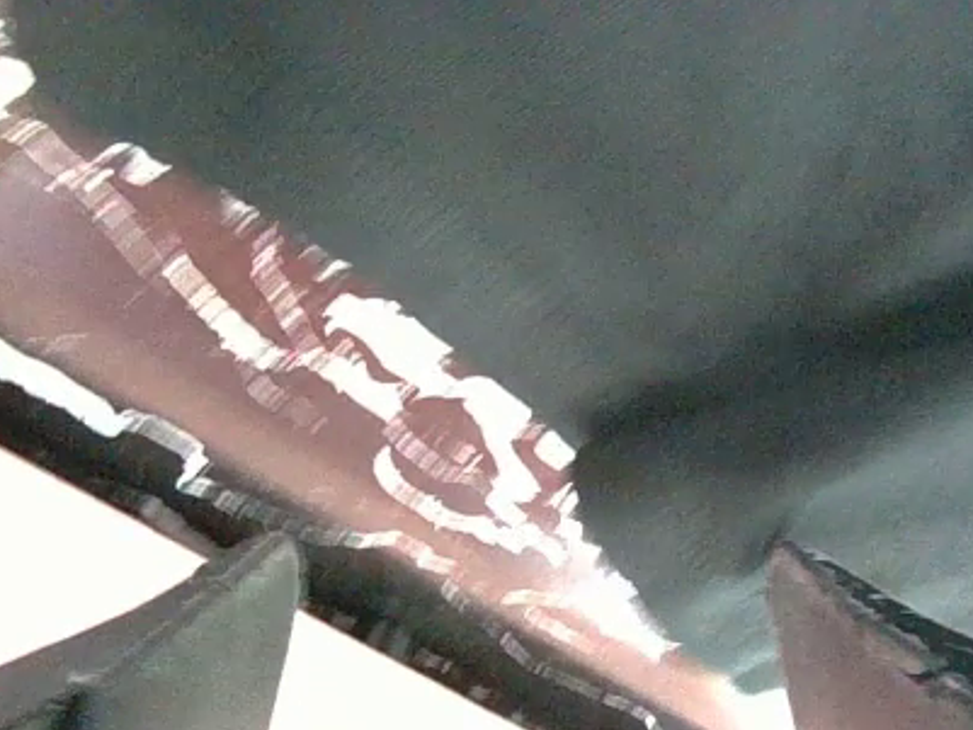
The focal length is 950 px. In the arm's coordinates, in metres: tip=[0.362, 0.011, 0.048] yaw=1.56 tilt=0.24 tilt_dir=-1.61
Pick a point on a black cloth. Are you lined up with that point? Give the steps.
Black cloth: at (862, 180)
Going straight down, the gripper lands at: (581, 397)
Gap right in the picture ≈ 0.035 m
Gap up in the picture ≈ 0.054 m
Picture right, in the arm's axes = (cos(yaw), sin(yaw)) = (cos(1.56), sin(1.56)) = (0.011, 1.000)
Picture up, in the arm's axes = (-sin(yaw), cos(yaw)) = (-1.000, 0.011)
Move = gap right × picture right + gap up × picture up = 0.035 × (0.011, 1.000) + 0.054 × (-1.000, 0.011) = (-0.054, 0.036) m
New position = tip + move = (0.362, 0.011) + (-0.054, 0.036) = (0.308, 0.047) m
Distance to move = √((-0.054)² + 0.036²) = 0.065 m
Lined up (within 0.02 m)? 0.065 ≥ 0.02, so no
